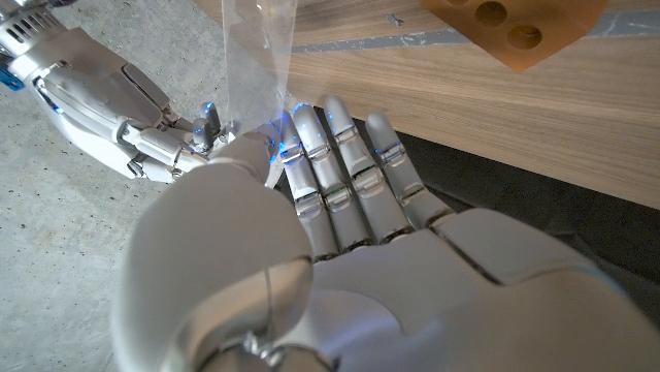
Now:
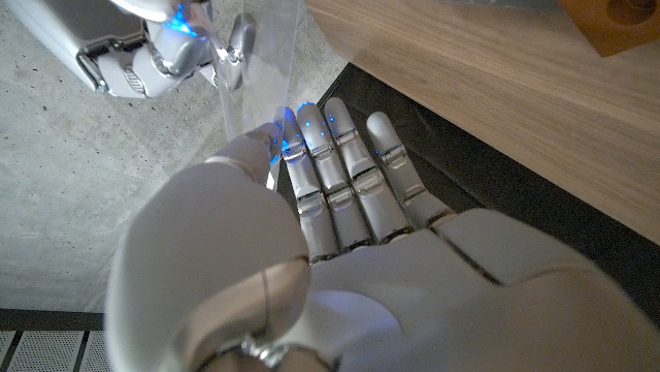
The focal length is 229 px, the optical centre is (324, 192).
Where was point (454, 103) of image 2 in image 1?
[416, 122]
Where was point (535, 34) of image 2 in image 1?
[464, 59]
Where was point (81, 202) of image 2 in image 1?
[70, 312]
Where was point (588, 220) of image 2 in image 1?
[560, 193]
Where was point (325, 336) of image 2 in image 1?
moved
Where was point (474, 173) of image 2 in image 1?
[452, 176]
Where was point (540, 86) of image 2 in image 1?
[482, 95]
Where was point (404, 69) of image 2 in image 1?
[365, 103]
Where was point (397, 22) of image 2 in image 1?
[349, 68]
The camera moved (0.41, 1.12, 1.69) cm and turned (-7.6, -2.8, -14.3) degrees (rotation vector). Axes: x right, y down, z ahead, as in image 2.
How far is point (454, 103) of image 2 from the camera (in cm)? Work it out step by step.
In image 1: (416, 122)
Lens distortion: small, but non-square pixels can throw off triangulation
Depth ~ 41.7 cm
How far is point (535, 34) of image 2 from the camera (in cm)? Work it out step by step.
In image 1: (464, 59)
Lens distortion: small, but non-square pixels can throw off triangulation
Depth ~ 21.7 cm
